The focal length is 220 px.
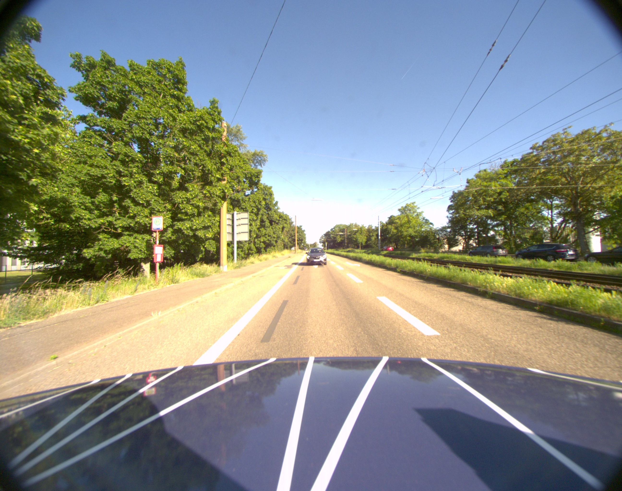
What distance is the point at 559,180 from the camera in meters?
22.6

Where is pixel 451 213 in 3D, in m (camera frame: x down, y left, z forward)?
(-5.63, -22.43, 35.17)

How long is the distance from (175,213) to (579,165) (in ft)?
118

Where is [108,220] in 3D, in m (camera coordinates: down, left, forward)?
(-1.31, 9.85, 10.56)

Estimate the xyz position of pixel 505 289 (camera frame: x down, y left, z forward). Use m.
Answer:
(1.16, -5.38, 6.07)

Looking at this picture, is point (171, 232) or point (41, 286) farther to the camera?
point (41, 286)

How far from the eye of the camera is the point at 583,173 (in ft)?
66.8

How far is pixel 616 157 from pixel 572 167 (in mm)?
3565

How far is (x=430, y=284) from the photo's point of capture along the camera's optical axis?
8.83 metres

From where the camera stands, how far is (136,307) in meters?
6.59

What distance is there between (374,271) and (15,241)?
14011 millimetres

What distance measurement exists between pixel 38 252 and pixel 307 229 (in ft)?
185

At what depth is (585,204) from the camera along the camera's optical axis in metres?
23.2

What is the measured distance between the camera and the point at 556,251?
18.3m

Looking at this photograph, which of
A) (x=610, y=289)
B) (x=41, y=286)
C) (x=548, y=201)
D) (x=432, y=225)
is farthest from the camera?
(x=432, y=225)

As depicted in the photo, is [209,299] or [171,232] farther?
[171,232]

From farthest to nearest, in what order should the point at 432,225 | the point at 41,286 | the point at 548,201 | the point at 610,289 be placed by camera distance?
1. the point at 432,225
2. the point at 548,201
3. the point at 41,286
4. the point at 610,289

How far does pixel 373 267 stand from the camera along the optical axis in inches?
635

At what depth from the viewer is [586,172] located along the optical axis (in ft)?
67.1

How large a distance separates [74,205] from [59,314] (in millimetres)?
6588

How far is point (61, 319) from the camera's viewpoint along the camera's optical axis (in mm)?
5575

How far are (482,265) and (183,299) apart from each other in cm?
1935

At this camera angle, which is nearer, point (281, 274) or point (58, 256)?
point (281, 274)
